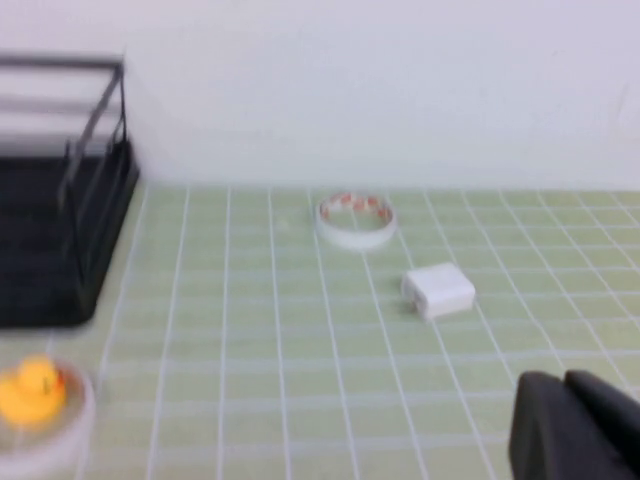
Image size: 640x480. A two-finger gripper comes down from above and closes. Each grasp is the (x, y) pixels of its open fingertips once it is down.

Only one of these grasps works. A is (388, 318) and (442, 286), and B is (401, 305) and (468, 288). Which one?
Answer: B

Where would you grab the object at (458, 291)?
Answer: [[393, 278], [440, 327]]

